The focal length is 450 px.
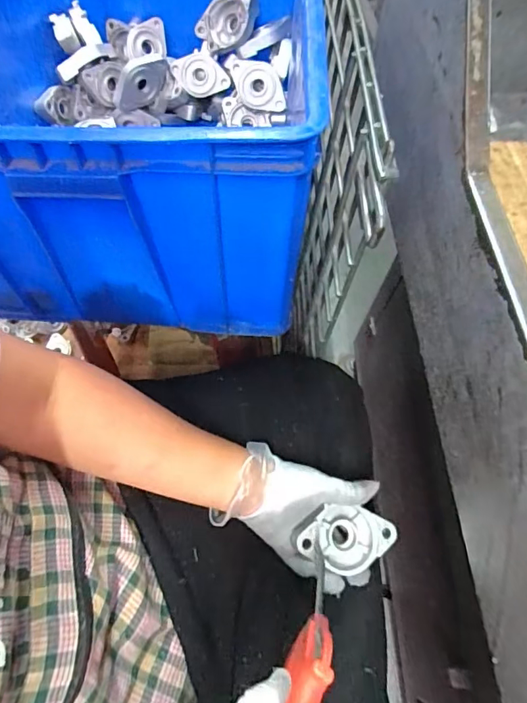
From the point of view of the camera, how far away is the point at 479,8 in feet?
1.07

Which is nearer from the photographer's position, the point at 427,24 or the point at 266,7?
the point at 427,24

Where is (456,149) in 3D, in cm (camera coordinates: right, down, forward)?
(14.8, -16.1, 35.6)

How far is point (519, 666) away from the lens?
32.1cm

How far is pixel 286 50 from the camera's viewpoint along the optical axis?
66.7cm

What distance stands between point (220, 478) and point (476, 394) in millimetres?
226

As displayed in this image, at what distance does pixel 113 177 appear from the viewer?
1.090ft

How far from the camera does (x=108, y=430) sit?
379mm

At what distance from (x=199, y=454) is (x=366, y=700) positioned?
292 mm

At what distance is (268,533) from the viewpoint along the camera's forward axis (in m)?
0.48

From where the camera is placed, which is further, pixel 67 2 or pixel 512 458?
pixel 67 2

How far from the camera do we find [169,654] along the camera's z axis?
415mm

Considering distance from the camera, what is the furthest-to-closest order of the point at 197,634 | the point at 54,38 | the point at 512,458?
the point at 54,38
the point at 197,634
the point at 512,458

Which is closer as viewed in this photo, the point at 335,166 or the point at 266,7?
the point at 335,166

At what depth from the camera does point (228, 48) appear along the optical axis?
2.138 feet

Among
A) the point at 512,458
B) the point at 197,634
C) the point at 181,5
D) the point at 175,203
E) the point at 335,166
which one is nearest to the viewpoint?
the point at 512,458

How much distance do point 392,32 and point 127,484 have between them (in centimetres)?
56.5

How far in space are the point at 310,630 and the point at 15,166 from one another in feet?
1.39

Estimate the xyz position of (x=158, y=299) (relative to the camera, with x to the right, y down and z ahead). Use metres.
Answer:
(-0.126, -0.064, 0.514)

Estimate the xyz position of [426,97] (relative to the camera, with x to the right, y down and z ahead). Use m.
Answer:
(0.146, -0.234, 0.404)

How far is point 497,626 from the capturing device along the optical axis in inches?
13.49

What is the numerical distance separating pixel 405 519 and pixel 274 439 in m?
0.39

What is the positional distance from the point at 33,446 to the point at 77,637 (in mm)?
135
